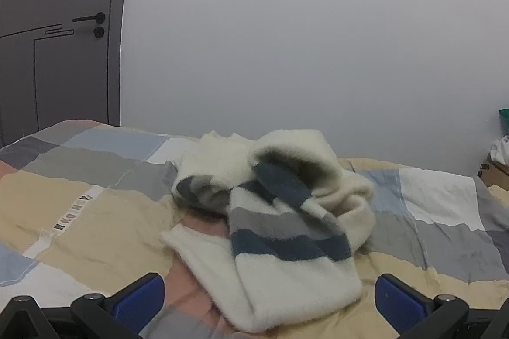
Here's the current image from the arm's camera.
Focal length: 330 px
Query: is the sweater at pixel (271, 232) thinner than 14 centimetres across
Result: no
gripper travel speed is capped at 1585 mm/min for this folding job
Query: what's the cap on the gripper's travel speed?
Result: it's capped at 1585 mm/min.
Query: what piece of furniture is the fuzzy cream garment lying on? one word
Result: bed
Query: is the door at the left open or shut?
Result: the door looks shut.
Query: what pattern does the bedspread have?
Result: big coloured checks and blocks
